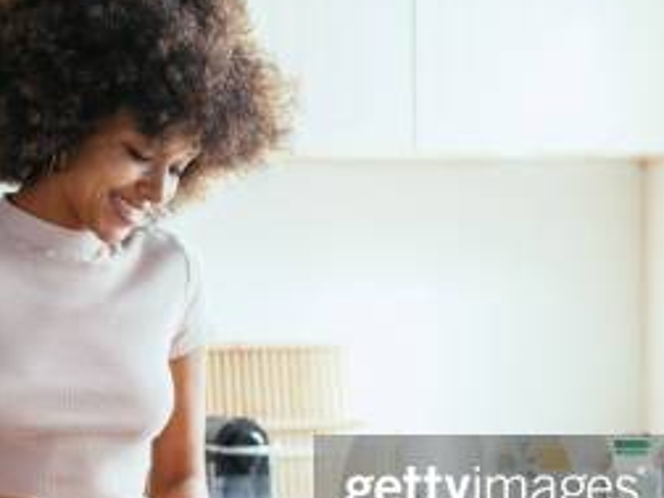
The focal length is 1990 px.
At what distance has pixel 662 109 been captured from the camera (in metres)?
3.56

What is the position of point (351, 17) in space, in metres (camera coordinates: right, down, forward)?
(0.03, -0.38, 3.33)

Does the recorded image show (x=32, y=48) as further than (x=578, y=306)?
No

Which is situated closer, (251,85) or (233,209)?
(251,85)

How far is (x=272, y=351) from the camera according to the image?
141 inches

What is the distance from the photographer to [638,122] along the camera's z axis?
3541mm

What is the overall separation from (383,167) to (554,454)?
61cm

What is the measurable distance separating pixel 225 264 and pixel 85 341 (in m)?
1.51

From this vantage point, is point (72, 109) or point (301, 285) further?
point (301, 285)

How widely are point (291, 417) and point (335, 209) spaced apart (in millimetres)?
398

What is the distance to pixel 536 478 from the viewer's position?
11.4 feet

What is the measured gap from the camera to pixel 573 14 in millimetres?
3482

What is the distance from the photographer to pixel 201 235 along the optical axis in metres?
3.58

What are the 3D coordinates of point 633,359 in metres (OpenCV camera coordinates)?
(0.58, 0.22, 3.91)

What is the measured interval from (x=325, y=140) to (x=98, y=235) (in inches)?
49.7

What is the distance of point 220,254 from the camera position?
359cm

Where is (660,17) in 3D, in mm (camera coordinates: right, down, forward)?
(569, -403, 3552)

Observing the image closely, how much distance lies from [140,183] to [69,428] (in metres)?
0.27

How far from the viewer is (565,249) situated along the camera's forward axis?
386 cm

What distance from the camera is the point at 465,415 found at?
3761mm

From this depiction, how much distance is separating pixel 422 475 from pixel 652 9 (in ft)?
2.98
